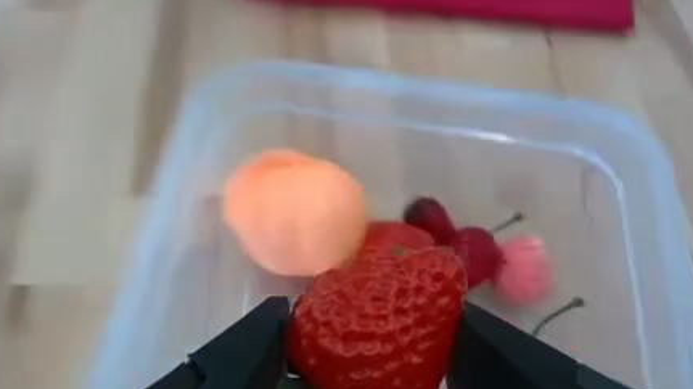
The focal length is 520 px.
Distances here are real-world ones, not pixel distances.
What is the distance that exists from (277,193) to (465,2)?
0.728 ft

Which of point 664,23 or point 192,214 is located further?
point 664,23

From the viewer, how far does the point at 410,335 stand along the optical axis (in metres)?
0.09

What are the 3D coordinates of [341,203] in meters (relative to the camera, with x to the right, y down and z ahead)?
(-0.002, 0.004, 0.217)

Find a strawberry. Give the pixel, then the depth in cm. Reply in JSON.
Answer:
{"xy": [380, 333], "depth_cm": 9.2}

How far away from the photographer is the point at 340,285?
101mm

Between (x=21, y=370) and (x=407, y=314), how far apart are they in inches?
7.93

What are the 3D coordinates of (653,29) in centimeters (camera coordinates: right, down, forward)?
(20.8, -11.1, 37.0)

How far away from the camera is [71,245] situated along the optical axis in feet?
0.81

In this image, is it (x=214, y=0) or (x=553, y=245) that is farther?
(x=214, y=0)

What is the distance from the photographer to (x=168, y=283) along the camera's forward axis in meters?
0.24

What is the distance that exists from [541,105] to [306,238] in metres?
0.19

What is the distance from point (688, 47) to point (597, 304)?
21.4 cm

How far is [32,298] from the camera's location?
0.762 feet

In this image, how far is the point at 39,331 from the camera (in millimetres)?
224

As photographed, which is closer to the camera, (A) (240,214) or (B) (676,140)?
(A) (240,214)

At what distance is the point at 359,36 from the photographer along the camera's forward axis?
34.6 centimetres

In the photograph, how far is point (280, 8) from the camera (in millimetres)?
355
